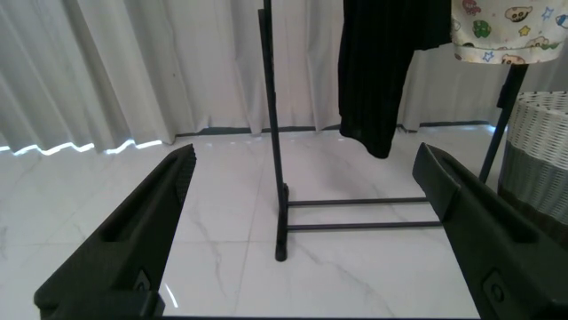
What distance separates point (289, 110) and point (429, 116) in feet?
2.81

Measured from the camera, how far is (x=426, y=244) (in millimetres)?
998

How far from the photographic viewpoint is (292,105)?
1.78 metres

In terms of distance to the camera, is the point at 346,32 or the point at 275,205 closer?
the point at 346,32

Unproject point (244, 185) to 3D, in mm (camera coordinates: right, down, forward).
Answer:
(-182, 118, 1360)

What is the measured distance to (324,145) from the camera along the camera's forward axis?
1.66m

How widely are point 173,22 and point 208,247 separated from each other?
119.2 cm

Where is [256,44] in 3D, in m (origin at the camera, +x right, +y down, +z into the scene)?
(-0.145, -0.635, 1.579)

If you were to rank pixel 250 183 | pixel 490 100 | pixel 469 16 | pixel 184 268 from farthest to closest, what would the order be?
pixel 490 100, pixel 250 183, pixel 184 268, pixel 469 16

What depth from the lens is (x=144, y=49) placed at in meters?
1.52

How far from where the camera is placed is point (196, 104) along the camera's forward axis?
5.851 feet

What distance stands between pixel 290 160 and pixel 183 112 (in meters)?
0.76

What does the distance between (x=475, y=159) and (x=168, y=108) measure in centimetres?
170.7

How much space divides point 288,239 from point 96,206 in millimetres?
894

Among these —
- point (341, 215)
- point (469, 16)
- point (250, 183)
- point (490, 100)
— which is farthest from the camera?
point (490, 100)

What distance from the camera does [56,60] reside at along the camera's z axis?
1.54m

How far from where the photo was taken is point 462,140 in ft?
5.26

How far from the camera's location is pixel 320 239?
104.1 centimetres

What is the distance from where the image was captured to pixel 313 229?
1.08m

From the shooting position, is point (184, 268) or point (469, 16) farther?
point (184, 268)

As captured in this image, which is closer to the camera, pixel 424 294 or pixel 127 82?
pixel 424 294

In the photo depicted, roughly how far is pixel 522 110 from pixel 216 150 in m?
1.36

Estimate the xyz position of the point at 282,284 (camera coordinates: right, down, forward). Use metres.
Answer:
(-0.002, 0.386, 0.899)
